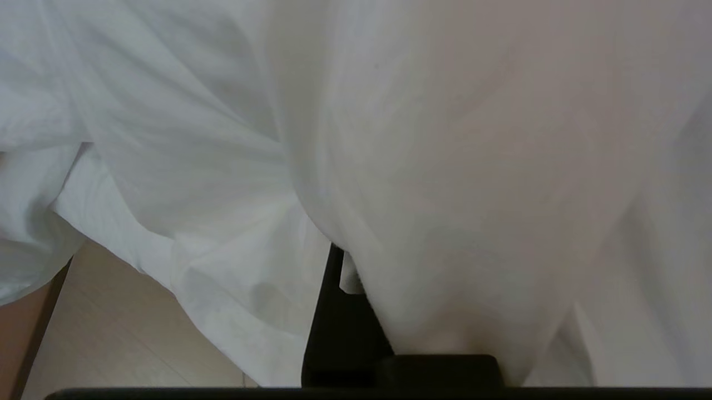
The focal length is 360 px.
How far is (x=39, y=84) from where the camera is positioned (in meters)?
0.36

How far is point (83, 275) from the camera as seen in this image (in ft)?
4.93

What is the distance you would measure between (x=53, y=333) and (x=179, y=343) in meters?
0.64

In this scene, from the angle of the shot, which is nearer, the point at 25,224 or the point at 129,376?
the point at 25,224

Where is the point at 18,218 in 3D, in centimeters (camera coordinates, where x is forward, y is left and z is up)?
(54.7, 52.2, -2.7)

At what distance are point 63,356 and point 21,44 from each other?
5.040 ft

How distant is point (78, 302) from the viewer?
145.7 cm

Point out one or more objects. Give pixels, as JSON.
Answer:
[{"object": "duvet cloth", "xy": [473, 195]}]

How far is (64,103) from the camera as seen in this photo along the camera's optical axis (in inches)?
14.72

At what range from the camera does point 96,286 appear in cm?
146.2

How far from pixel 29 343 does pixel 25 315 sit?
0.351 ft

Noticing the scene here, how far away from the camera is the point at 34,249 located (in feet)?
1.92

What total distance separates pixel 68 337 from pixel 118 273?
0.31 meters

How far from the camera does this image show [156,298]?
4.343ft

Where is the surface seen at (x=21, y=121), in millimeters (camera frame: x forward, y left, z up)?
(391, 369, 86)

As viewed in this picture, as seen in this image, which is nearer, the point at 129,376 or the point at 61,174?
the point at 61,174

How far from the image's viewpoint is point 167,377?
1224 millimetres
